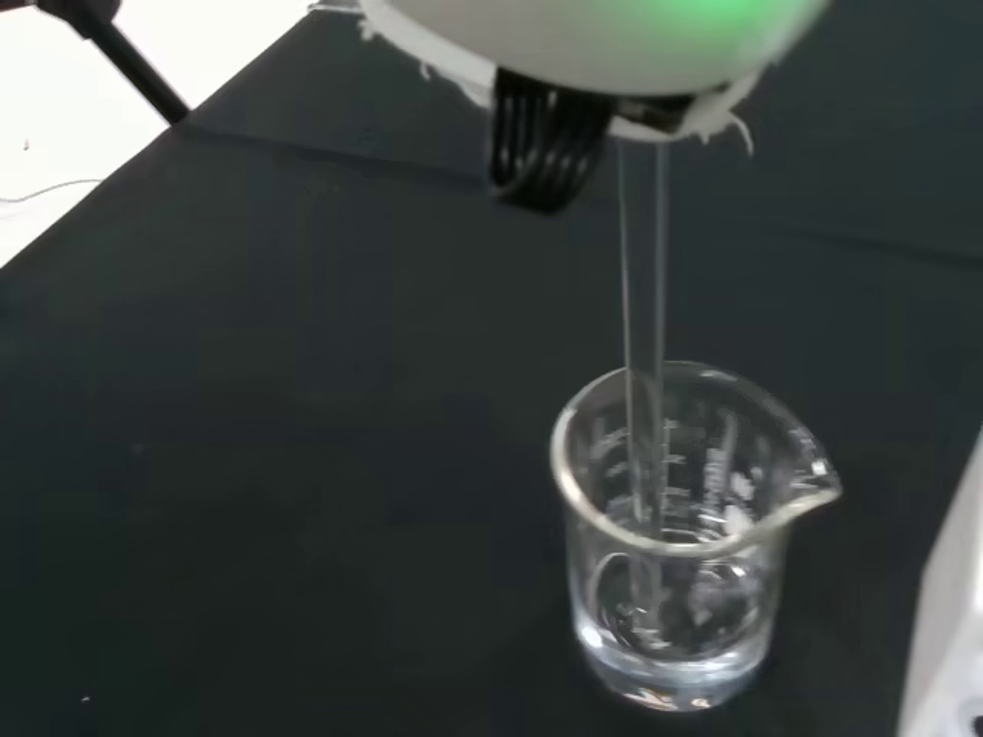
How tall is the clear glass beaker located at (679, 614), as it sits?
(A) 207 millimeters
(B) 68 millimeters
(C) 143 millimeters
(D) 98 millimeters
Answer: D
